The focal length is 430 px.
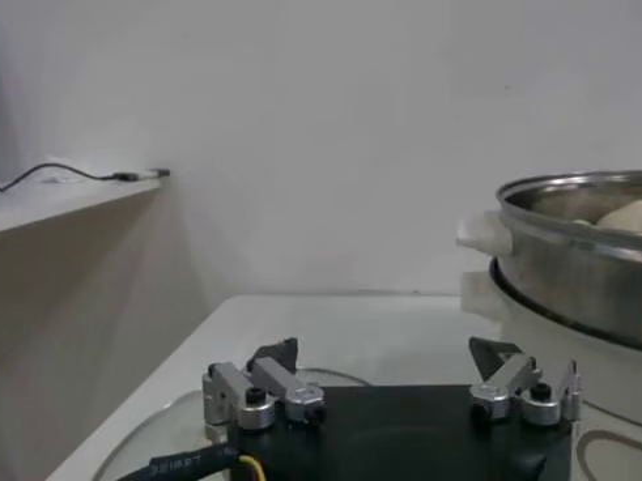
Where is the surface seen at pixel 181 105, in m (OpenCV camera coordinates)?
(-0.220, -0.214, 0.708)

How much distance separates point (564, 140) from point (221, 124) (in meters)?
0.52

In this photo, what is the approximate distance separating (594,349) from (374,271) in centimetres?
46.4

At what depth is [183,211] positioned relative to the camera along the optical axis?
0.76 m

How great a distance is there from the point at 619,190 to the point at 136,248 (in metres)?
0.74

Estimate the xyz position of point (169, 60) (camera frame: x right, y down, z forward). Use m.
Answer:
(-0.233, -0.278, 0.692)

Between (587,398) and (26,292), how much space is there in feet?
3.12

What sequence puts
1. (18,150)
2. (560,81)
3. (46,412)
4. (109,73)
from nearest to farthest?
(560,81), (109,73), (18,150), (46,412)

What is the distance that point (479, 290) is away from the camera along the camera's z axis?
374 millimetres

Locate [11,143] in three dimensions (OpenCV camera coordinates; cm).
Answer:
(-53.0, -16.7, 78.8)

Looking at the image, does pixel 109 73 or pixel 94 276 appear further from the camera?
pixel 94 276

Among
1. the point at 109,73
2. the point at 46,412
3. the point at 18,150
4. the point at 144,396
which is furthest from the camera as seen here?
the point at 46,412

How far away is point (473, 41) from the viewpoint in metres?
0.59

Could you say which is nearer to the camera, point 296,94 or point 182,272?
point 296,94

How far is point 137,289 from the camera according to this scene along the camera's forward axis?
82.3 cm

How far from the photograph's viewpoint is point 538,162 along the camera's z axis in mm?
617

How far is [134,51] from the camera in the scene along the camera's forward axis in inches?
27.55

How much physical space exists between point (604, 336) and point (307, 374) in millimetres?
332

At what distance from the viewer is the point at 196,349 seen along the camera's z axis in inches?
23.84

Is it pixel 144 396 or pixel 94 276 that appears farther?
pixel 94 276

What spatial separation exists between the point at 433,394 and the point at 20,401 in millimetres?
1083

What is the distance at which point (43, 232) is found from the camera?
0.82 metres

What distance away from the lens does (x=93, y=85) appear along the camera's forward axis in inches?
28.72
